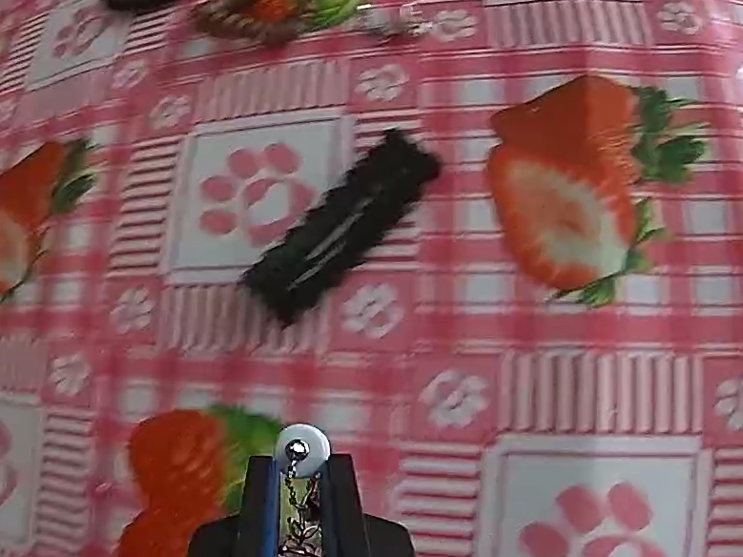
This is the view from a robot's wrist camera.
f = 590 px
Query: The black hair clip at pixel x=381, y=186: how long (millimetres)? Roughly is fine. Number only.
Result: 78
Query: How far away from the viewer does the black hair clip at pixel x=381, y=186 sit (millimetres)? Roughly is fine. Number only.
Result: 200
